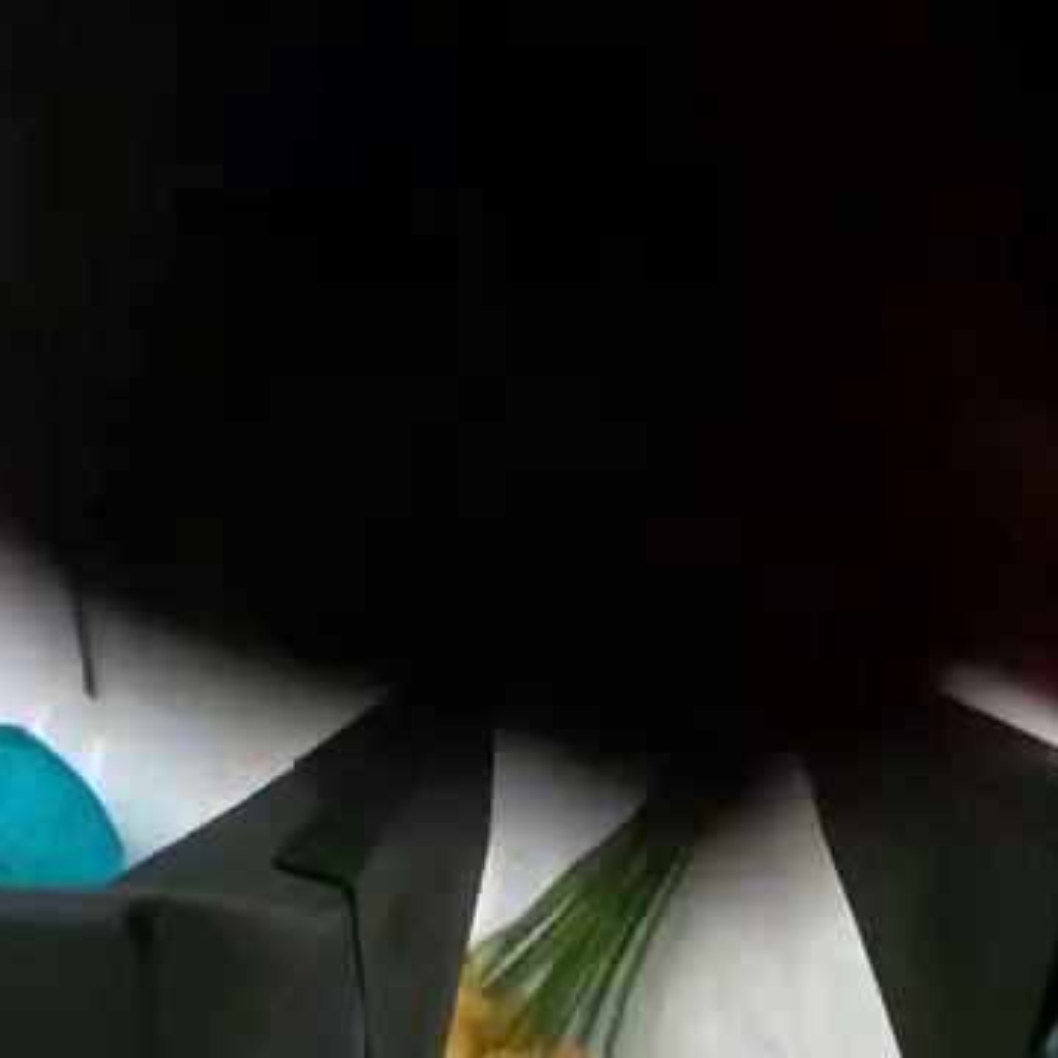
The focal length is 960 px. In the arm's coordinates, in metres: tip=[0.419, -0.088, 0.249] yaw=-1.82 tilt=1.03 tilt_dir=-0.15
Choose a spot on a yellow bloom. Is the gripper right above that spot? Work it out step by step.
Yellow bloom: pixel (568, 941)
Where the gripper would land: below the image
Offset right in the image: about -0.050 m
Offset up in the image: about 0.042 m
Image right, in the arm's axes = (cos(yaw), sin(yaw)) = (cos(-1.82), sin(-1.82)) = (-0.247, -0.969)
Image up, in the arm's axes = (-sin(yaw), cos(yaw)) = (0.969, -0.247)
Move = offset right * image right + offset up * image up = -0.050 * (-0.247, -0.969) + 0.042 * (0.969, -0.247) = (0.053, 0.038) m
Target = tip + move = (0.419, -0.088) + (0.053, 0.038) = (0.472, -0.050) m
Length of the move = sqrt(0.053^2 + 0.038^2) = 0.065 m
Lined up (within 0.02 m)? 0.065 >= 0.02, so no
